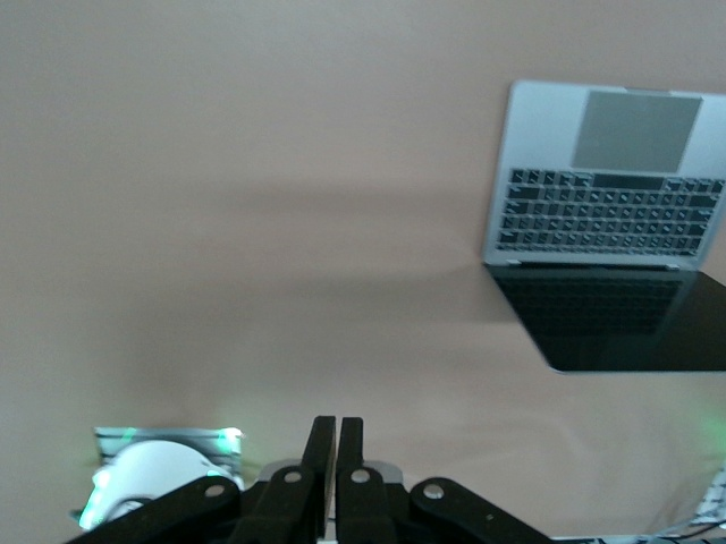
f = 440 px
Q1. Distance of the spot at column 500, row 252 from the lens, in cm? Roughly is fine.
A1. 54 centimeters

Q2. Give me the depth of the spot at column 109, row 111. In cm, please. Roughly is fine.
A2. 44 centimeters

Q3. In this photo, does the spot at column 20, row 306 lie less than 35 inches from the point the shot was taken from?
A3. yep

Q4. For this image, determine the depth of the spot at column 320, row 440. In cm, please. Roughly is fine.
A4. 14 centimeters

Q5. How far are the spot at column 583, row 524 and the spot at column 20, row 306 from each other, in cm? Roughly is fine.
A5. 94 centimeters

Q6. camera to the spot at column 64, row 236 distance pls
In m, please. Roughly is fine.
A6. 0.49 meters

